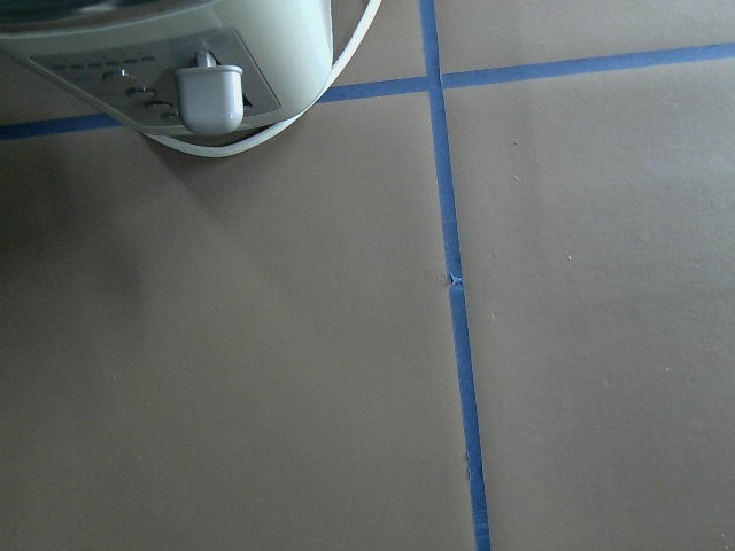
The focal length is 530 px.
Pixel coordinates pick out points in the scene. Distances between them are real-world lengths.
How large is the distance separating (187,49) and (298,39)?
2.23 inches

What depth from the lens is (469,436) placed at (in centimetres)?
35.8

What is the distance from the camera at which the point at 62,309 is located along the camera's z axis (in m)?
0.362

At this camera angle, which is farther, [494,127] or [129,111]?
[494,127]

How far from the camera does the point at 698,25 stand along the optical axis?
1.161 ft

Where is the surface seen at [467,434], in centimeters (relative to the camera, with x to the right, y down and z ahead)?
(6.7, 10.5, 35.8)

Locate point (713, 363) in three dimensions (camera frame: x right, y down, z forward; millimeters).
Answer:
(231, 57, 355)

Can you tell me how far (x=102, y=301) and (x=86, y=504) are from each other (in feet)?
0.456

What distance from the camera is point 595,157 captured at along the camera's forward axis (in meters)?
0.356

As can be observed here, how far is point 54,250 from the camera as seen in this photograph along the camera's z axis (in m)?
0.362

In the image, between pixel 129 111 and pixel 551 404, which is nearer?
pixel 129 111

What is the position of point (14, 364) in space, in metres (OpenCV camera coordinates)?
(-0.241, 0.058, 0.362)

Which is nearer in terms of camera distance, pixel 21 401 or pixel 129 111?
pixel 129 111

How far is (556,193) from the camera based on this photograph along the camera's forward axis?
356 mm

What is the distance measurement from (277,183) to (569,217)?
19.6 cm

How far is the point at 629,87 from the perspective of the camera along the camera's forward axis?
0.355 meters

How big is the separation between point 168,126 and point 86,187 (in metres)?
0.094

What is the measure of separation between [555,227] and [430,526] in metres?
0.217

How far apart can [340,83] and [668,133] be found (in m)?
0.222

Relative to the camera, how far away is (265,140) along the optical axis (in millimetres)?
359

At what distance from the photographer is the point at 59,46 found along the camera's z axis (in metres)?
0.202
